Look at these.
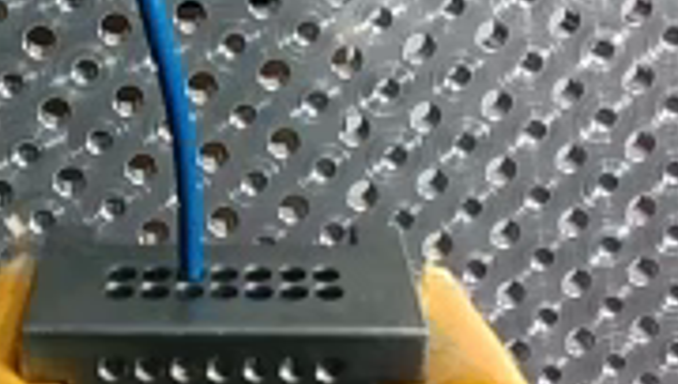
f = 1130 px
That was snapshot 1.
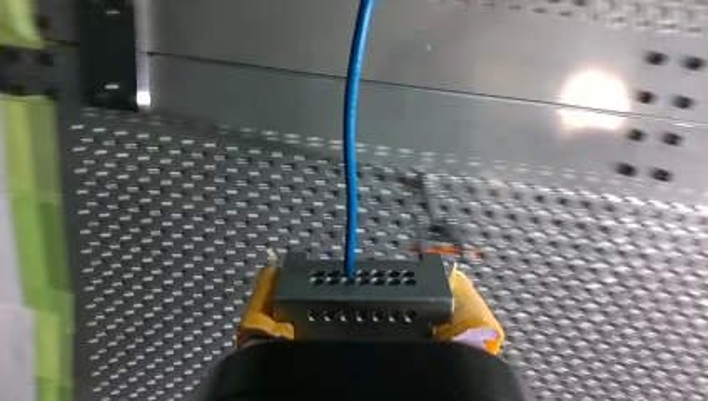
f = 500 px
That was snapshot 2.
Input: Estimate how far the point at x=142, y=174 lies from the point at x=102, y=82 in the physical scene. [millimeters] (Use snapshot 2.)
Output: ~84 millimetres
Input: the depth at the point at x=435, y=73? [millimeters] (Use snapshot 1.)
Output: ~314 millimetres
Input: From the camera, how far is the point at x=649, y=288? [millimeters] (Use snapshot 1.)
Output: ~354 millimetres
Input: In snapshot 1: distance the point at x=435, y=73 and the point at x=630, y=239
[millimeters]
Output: ~81 millimetres
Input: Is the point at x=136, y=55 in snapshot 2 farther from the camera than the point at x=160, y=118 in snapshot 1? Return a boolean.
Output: true
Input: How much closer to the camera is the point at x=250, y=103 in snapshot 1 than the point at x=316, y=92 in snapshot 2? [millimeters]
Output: 119 millimetres
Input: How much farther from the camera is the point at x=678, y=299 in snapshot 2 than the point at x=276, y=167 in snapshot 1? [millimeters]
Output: 145 millimetres
